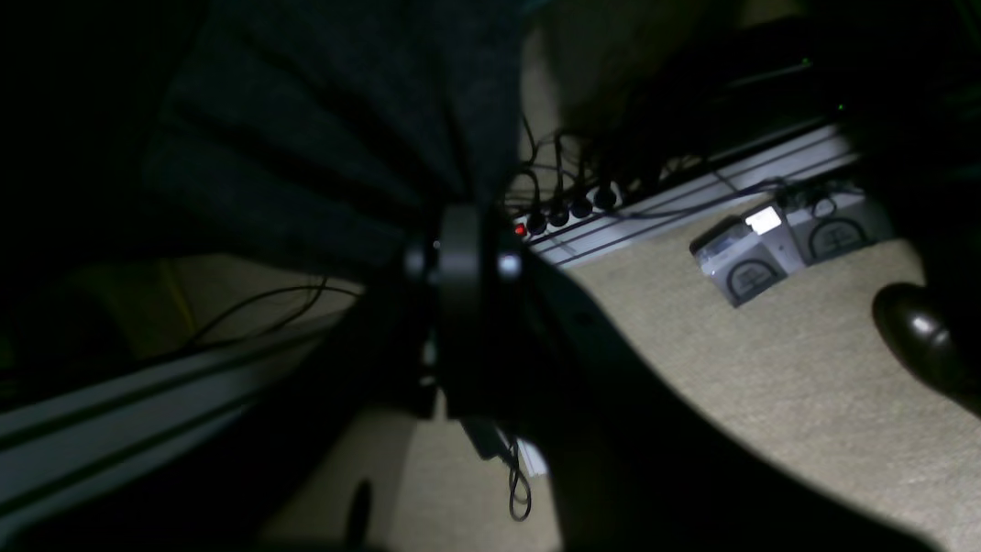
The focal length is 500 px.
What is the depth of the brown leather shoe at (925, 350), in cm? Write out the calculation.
Real size ≈ 17.9 cm
Edge pixels: (888, 286), (955, 401)
Size in the image = √((955 − 888)² + (401 − 286)²) = 133 px
Distance from the camera = focal length × real size / size in the image = 500 × 17.9 / 133 = 67.3 cm
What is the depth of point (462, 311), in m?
0.096
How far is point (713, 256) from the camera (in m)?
0.792
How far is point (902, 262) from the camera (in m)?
0.740
